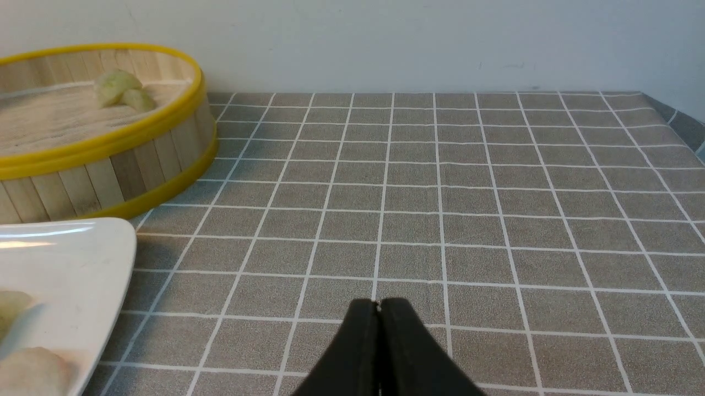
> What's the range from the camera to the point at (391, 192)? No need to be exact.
44 cm
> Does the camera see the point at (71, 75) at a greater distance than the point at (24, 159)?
yep
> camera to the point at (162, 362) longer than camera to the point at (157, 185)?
nope
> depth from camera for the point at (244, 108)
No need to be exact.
59 cm
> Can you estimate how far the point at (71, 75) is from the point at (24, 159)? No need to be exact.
25 cm
